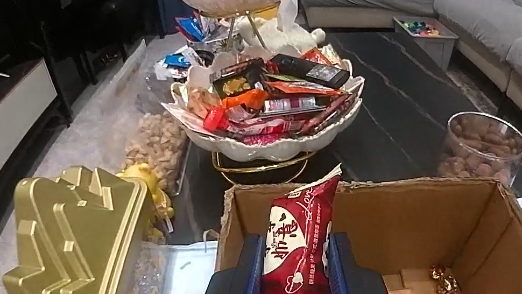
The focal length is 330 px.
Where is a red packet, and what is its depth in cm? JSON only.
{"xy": [299, 239], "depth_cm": 11.0}
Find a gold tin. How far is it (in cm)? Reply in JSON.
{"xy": [79, 251], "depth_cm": 22.9}
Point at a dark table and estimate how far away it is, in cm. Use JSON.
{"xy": [407, 93], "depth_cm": 66.2}
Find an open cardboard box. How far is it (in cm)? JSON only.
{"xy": [504, 255], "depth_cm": 23.8}
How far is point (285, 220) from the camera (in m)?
0.116
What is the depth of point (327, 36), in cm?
92.8
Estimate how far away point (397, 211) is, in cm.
27.0
